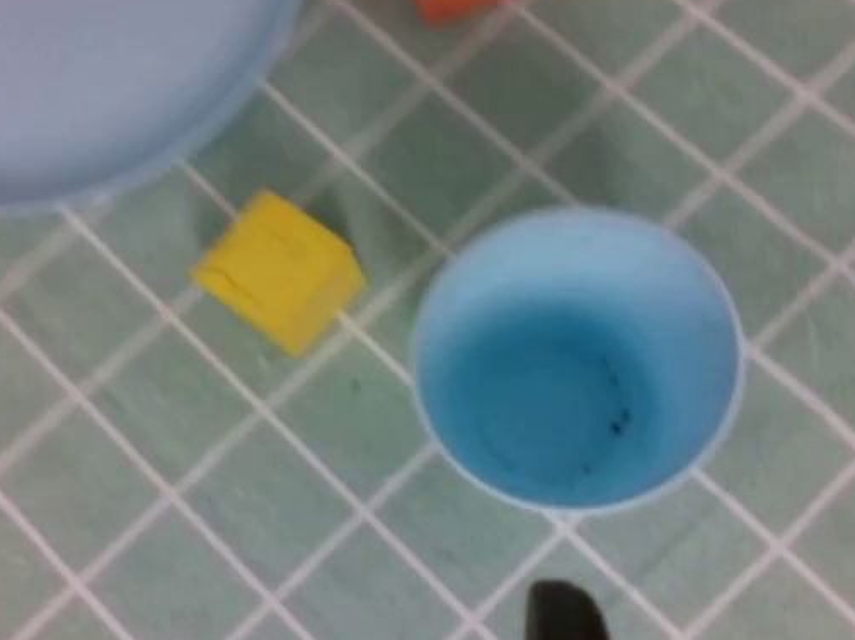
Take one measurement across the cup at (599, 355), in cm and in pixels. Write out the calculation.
True size ~ 7.8 cm
Edges: (416, 395), (739, 326)
Apparent size = sqrt((739 - 416)**2 + (395 - 326)**2) = 330 px
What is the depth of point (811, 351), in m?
0.323
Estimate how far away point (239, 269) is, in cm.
30.7
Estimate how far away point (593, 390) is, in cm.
32.3
